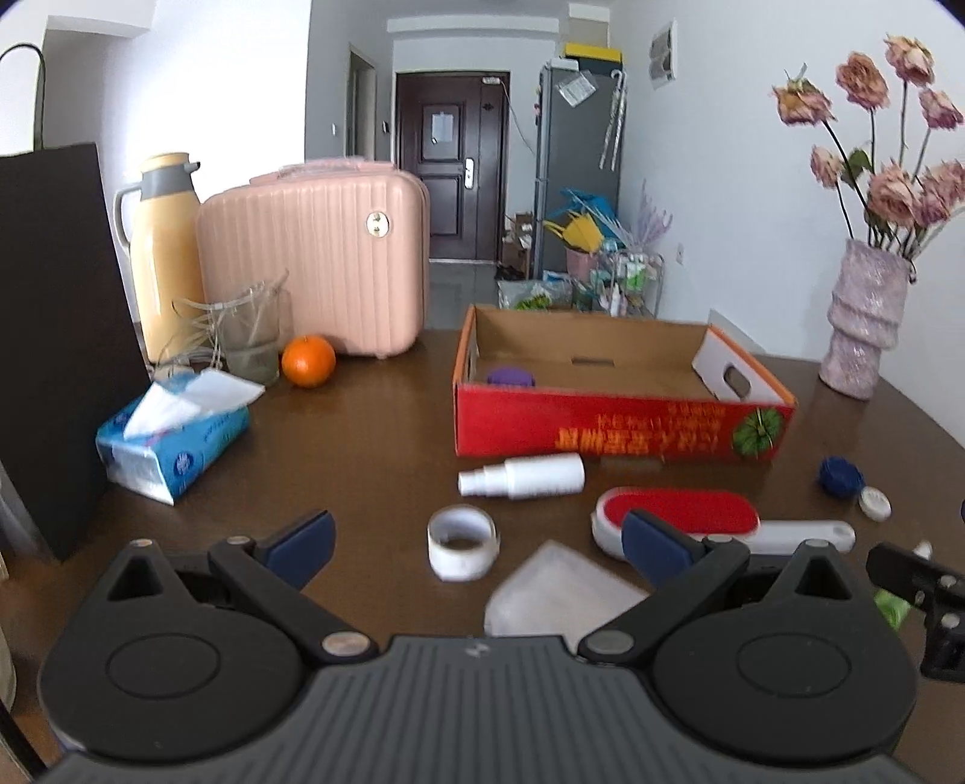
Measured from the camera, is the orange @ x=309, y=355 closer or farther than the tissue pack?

farther

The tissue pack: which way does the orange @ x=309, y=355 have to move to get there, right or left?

left

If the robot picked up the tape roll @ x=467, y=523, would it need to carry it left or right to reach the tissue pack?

left

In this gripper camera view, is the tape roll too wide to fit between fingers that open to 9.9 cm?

No

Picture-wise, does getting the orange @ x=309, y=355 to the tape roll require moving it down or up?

down

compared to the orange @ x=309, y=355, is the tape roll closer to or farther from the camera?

closer

